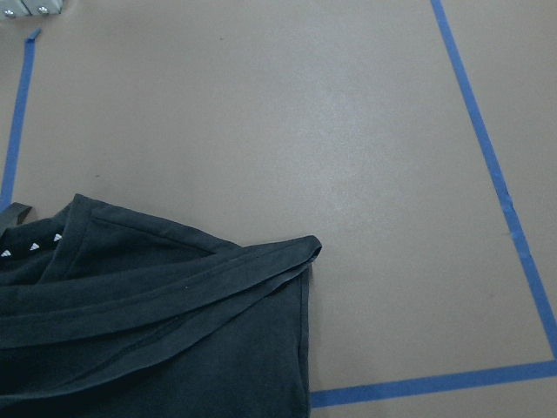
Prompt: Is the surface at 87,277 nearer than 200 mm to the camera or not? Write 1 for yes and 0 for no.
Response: 0

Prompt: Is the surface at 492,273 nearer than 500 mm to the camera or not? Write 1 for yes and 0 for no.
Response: 1

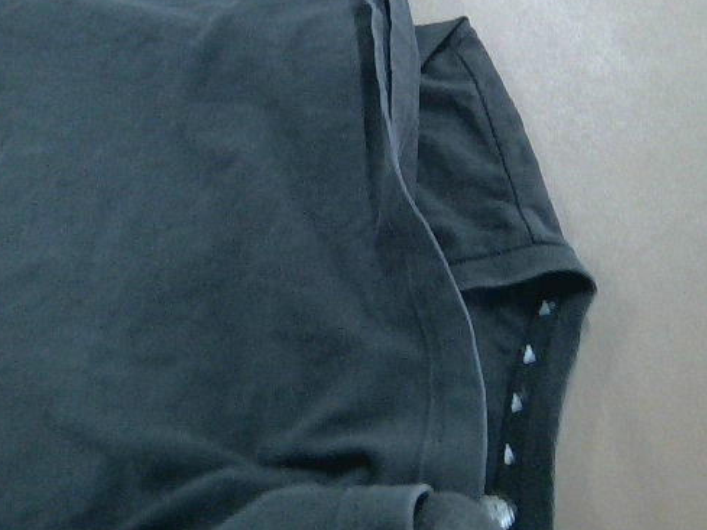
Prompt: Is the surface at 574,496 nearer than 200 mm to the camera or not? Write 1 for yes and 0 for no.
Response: 0

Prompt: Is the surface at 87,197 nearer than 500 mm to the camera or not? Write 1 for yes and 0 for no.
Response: 1

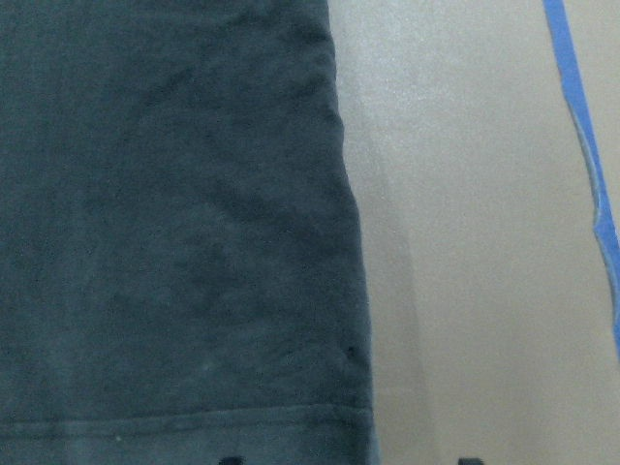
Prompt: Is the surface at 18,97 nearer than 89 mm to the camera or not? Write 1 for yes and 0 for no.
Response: 0

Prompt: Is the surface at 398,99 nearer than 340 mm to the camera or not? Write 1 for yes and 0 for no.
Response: 1

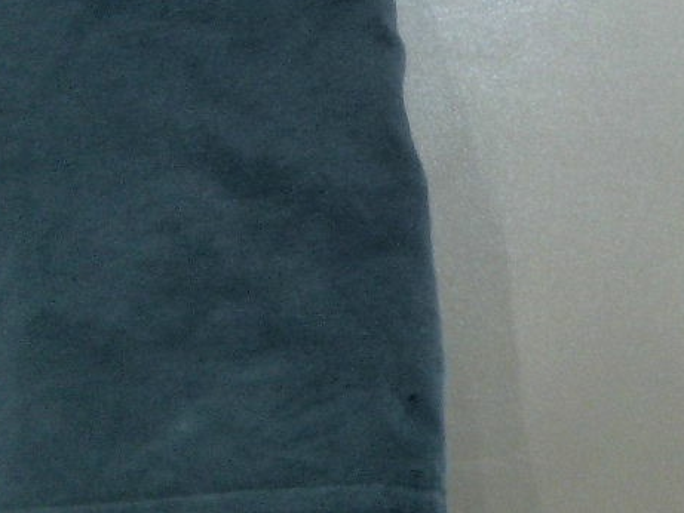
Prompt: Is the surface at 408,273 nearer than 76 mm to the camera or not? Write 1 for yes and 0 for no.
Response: 0

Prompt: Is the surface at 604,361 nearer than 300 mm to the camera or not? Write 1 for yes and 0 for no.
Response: 1

